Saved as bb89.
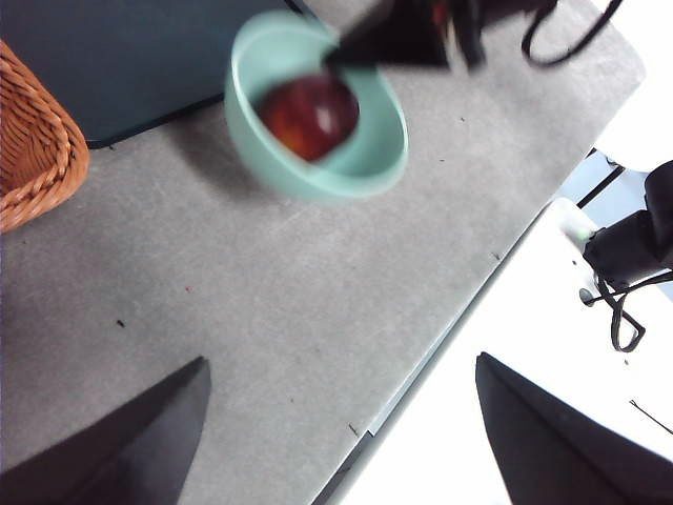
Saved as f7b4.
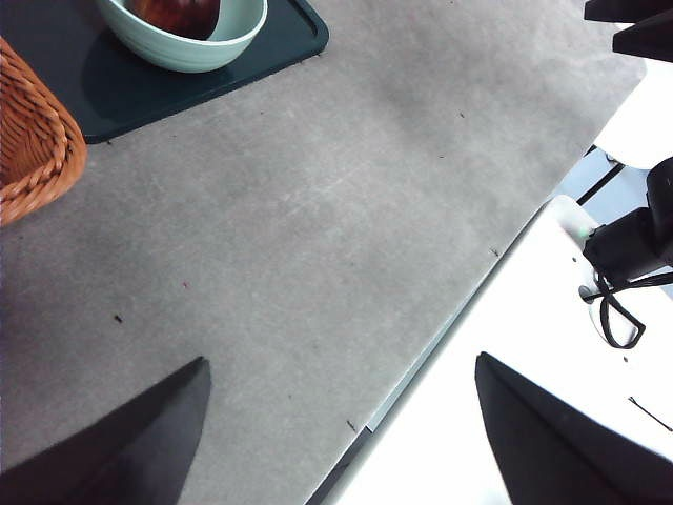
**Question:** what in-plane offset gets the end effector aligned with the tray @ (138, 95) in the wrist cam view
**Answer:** 14.8 cm left, then 5.7 cm up

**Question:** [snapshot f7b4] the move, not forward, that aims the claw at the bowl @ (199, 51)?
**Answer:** 9.9 cm left, then 8.5 cm up

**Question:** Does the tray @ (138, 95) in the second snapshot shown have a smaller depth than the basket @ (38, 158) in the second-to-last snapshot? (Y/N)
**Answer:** N

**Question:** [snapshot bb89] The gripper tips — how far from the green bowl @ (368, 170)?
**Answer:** 23.8 cm

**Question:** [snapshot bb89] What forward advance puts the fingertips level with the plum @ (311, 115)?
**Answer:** 21.5 cm

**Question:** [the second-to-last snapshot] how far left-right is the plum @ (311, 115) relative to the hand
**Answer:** 2.2 cm left

